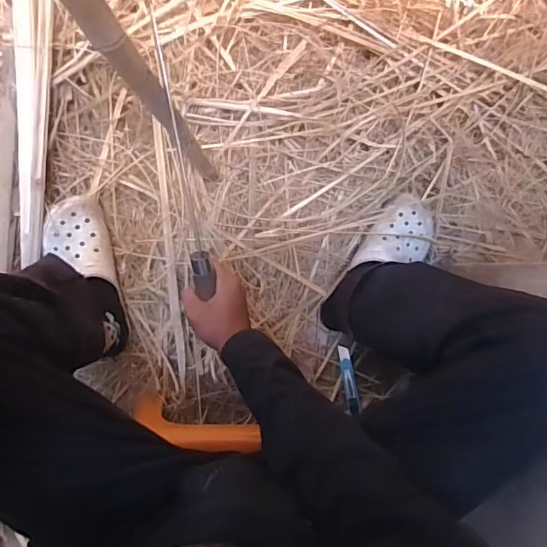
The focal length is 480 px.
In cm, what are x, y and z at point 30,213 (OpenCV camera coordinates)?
(-37.3, -9.2, 73.4)

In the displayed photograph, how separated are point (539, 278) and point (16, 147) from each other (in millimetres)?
752

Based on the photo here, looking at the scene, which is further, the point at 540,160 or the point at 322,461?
the point at 540,160

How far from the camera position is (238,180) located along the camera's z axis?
0.812m

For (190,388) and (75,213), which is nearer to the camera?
(75,213)

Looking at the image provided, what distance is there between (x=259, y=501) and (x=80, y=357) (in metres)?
0.281

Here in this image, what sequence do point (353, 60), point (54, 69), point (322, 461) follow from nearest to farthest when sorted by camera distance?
point (322, 461) → point (54, 69) → point (353, 60)

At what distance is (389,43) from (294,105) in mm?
194

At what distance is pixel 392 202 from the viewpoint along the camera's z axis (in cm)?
81.4

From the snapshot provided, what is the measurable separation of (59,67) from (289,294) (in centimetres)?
51.4

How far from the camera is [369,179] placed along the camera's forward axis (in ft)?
2.737

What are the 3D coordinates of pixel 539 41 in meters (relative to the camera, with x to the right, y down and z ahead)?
(0.440, -0.383, 0.791)

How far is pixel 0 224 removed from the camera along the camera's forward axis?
728 mm

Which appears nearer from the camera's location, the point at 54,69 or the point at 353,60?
the point at 54,69

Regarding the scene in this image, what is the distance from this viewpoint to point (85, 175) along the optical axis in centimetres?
78.6

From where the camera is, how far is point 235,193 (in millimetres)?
814

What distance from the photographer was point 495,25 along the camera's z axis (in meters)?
0.784

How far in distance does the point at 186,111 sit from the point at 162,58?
8.7cm

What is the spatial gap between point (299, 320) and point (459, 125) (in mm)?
434

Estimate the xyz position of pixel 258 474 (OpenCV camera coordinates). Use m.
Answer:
(-0.015, 0.203, 0.483)

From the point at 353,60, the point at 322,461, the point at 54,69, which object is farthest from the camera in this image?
the point at 353,60

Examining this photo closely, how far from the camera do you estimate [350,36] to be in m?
0.795

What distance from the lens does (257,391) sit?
510mm
